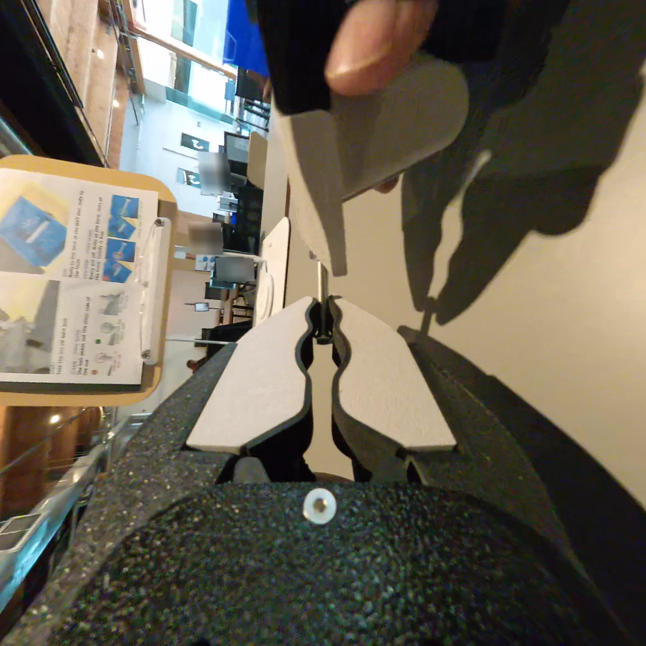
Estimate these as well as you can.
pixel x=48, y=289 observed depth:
14.4 inches
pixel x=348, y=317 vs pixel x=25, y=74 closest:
Pixel x=348, y=317
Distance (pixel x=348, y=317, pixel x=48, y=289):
18.1 inches
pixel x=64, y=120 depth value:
111.3 inches
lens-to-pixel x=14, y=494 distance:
154.5 inches
